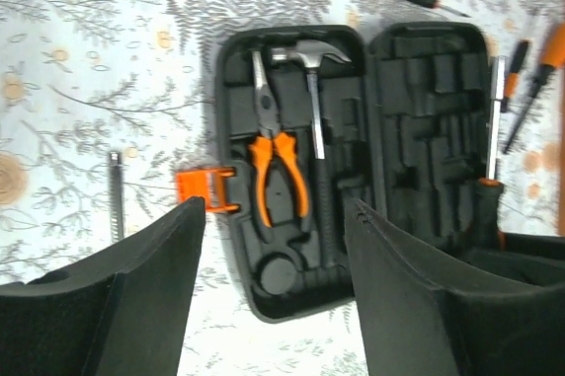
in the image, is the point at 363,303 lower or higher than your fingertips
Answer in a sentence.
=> In the image, the point at 363,303 appears lower than the fingertips.
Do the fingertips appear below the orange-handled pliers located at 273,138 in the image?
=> Yes.
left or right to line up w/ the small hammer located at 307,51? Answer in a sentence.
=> In this image, the small hammer located at 307,51 sits on the gripper's right.
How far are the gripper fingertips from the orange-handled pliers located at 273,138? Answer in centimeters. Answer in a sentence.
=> Measured at the fingertips, my distance to the orange-handled pliers located at 273,138 is 18.3 cm.
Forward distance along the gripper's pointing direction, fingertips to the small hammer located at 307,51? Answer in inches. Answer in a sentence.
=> The along-axis distance from the fingertips to the small hammer located at 307,51 works out to 8.0 in.
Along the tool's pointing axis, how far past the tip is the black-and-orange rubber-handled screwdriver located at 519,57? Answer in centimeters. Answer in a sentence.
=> The black-and-orange rubber-handled screwdriver located at 519,57 lies ahead of the gripper tips, along the gripper axis, by 30.0 cm.
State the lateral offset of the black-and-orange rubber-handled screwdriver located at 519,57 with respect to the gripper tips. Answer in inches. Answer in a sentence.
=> Seen from the wrist camera, the black-and-orange rubber-handled screwdriver located at 519,57 is offset from the fingertips by 11.3 in right.
